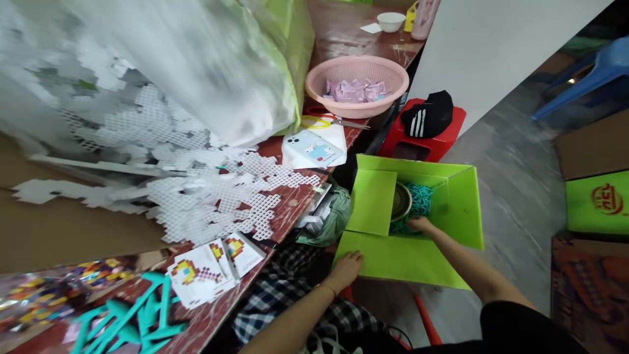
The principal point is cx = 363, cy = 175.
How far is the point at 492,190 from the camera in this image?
1.007m

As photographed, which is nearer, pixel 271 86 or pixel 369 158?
pixel 271 86

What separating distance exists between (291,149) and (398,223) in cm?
71.7

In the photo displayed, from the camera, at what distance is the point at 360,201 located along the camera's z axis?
646mm

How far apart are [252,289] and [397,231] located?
63.3 centimetres

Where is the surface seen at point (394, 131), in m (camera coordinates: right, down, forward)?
(0.132, -0.252, 0.673)

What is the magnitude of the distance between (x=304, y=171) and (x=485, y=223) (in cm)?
110.1

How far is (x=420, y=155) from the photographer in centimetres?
114.3

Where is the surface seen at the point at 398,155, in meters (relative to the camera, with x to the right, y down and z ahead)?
(0.263, -0.200, 1.196)

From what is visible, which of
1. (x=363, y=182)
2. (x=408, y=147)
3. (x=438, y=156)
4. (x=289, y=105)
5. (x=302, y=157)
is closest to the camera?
(x=289, y=105)

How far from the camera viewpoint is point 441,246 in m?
0.428

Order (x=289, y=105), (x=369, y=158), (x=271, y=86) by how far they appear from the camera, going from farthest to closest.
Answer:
(x=369, y=158)
(x=289, y=105)
(x=271, y=86)

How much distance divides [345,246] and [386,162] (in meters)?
0.424

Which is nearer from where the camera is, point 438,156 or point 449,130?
point 449,130

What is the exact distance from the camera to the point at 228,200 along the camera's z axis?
32.4 cm

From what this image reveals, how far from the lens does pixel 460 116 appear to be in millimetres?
646

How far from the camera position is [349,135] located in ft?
1.365

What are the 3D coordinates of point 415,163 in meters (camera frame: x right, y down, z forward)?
(0.184, -0.056, 0.555)

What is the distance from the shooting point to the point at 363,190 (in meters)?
0.651

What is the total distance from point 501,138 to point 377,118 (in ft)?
2.916

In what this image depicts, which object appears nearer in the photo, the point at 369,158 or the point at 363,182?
the point at 369,158

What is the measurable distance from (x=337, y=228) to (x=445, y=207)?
483 mm

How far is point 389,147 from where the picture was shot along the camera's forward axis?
0.756m
